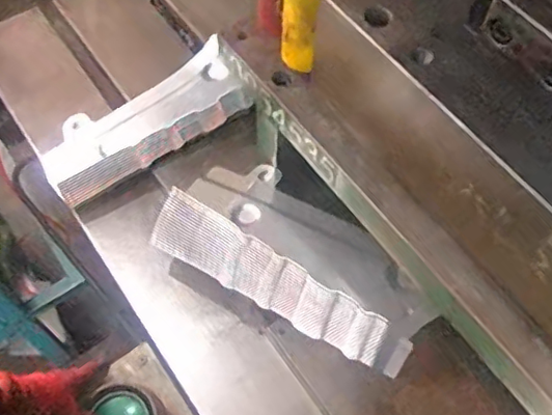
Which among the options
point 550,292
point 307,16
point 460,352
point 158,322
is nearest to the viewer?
point 550,292

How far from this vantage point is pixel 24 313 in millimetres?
1097

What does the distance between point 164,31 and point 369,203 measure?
54.4 centimetres

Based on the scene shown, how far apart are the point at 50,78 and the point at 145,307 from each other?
1.237 ft

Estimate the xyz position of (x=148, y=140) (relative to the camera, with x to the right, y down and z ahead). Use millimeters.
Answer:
(-152, -80, 699)

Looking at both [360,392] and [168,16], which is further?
[168,16]

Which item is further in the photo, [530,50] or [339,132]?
[339,132]

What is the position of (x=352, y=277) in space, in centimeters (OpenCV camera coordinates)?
(7.8, 7.1, 59.4)

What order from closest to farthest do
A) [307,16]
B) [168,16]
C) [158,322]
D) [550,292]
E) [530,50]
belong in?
1. [530,50]
2. [550,292]
3. [307,16]
4. [158,322]
5. [168,16]

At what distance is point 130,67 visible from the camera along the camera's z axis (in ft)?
2.903

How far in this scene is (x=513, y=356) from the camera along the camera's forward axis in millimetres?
468

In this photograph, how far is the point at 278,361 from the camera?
636 millimetres

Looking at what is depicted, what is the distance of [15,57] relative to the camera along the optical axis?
842mm

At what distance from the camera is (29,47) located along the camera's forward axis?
83.9 centimetres

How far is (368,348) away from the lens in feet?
1.717

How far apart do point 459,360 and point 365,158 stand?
235 mm

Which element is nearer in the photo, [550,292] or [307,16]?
[550,292]

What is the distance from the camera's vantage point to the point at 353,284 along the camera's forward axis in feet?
1.926

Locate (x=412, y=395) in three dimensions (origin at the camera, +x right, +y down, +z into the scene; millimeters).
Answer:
(140, 193, 599)

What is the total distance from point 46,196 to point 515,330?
3.090 ft

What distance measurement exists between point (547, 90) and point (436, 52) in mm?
89

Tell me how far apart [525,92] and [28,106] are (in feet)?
2.217

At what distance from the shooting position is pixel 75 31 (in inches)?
33.86
